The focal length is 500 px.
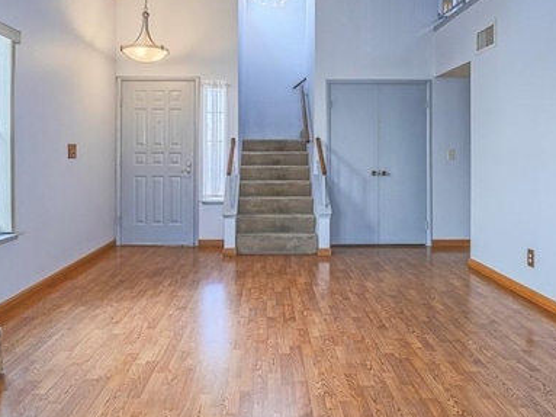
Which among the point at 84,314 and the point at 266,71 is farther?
the point at 266,71

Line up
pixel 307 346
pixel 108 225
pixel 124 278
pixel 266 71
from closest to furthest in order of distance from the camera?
pixel 307 346 → pixel 124 278 → pixel 108 225 → pixel 266 71

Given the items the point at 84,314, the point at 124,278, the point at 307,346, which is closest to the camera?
the point at 307,346

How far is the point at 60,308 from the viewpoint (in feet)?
12.3

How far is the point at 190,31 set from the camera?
5.97 metres

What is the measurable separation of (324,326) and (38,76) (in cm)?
298

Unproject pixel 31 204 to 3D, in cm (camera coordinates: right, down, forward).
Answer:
(-196, -4, 397)

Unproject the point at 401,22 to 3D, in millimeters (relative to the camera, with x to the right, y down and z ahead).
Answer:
(1504, -2271, 5910)

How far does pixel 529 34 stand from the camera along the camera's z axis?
3786 mm

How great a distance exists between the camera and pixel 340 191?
619cm

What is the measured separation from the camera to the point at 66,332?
3.26 m

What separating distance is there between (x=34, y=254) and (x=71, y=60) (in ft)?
6.21

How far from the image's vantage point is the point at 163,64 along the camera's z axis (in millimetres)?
6017

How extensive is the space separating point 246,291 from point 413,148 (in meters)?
3.03

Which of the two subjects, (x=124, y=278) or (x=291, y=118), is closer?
(x=124, y=278)

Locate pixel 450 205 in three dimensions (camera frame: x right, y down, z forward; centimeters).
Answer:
(208, -5, 609)

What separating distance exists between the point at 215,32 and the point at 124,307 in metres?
3.64

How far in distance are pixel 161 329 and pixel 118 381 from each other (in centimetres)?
76

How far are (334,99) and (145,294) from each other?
10.9 feet

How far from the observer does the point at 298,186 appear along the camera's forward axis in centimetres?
636

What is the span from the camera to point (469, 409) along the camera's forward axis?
7.58 ft

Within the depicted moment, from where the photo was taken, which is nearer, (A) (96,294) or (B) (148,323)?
(B) (148,323)

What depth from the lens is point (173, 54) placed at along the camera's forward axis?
6.02 meters
